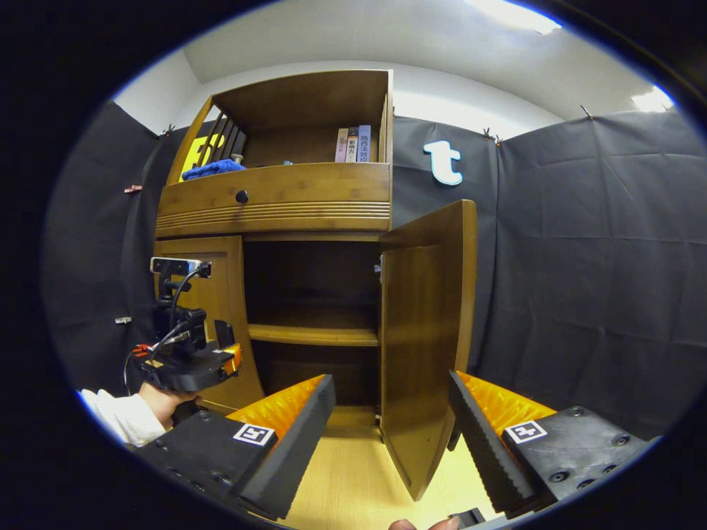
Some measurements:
How far does pixel [339, 380] lie from the point of view of this shot, in cm?
71.2 cm
What's the distance from my viewpoint to pixel [378, 242], in cm?
44.1 cm
When you look at this picture and think about how far things are from the camera, which would you say is nearer, pixel [539, 283] or pixel [413, 97]?
Pixel [539, 283]
